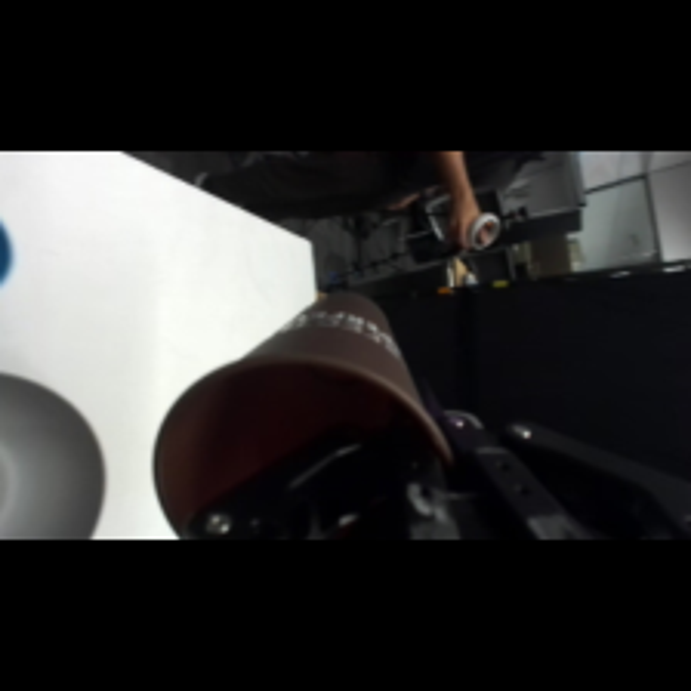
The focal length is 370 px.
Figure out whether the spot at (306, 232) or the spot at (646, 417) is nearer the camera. the spot at (646, 417)
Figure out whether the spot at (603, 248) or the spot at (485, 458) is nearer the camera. the spot at (485, 458)
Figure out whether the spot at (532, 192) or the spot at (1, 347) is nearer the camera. the spot at (1, 347)
